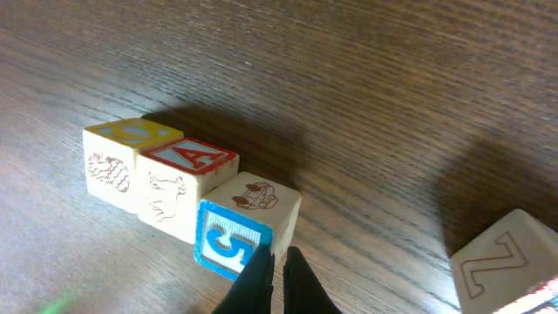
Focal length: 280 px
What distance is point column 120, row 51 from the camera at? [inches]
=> 5.3
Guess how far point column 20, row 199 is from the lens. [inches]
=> 8.4
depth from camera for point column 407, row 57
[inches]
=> 3.5
